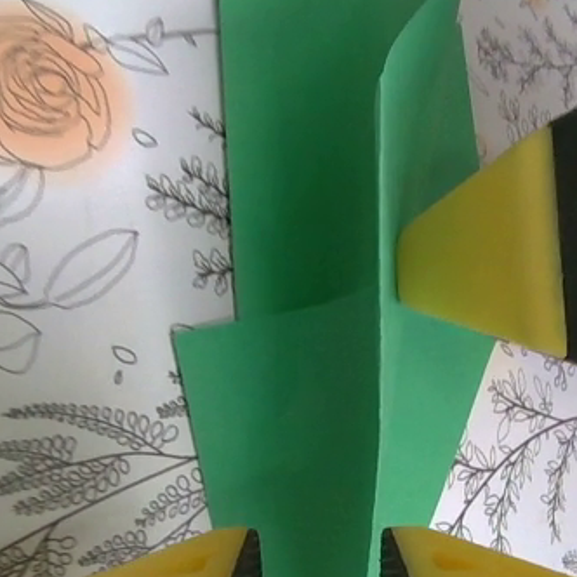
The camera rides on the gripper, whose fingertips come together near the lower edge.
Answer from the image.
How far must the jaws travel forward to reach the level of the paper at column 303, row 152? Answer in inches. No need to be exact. 3 inches
